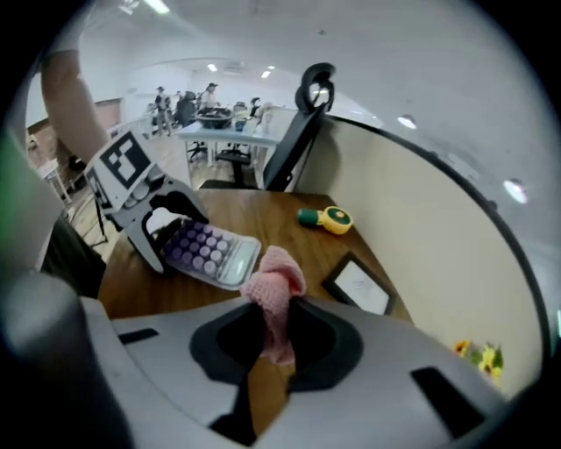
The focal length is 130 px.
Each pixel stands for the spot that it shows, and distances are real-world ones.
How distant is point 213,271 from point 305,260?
0.169 m

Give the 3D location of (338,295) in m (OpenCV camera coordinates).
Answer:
(0.102, 0.123, 0.208)

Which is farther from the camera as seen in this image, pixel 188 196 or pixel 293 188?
pixel 293 188

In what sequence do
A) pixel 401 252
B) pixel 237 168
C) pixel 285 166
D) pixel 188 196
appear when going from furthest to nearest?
1. pixel 237 168
2. pixel 285 166
3. pixel 401 252
4. pixel 188 196

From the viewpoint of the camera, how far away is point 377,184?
30.4cm

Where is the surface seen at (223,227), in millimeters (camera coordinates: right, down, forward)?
(-120, 3, 262)

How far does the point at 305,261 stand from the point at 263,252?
85 mm

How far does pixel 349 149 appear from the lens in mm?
379

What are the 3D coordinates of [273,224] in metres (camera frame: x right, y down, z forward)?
(-0.018, -0.005, 0.305)

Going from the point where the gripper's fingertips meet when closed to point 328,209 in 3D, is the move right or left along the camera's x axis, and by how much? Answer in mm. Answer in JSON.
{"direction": "right", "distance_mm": 132}

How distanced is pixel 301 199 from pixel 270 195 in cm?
10.2

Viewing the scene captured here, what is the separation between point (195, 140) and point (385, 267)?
126.2 centimetres

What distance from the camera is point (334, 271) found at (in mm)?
241

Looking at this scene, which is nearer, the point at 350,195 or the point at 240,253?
the point at 240,253

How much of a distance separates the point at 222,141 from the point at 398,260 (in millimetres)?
1177

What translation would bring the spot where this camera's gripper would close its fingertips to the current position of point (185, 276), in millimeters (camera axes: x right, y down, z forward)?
(-144, 26, 69)

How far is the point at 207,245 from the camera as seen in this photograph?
19.7 cm

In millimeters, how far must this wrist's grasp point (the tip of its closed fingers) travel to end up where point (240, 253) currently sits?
120

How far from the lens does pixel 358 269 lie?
0.845 ft

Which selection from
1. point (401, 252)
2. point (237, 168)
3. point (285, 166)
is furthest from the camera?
point (237, 168)

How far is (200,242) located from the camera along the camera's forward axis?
0.640 ft

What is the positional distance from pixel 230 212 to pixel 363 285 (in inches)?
13.04

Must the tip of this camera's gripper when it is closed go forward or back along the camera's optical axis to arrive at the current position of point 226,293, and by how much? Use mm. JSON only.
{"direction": "forward", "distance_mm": 72}

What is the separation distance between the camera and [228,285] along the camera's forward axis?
0.576ft

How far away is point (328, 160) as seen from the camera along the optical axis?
1.570 ft

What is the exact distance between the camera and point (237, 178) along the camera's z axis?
0.903m

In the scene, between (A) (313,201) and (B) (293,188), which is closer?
(A) (313,201)
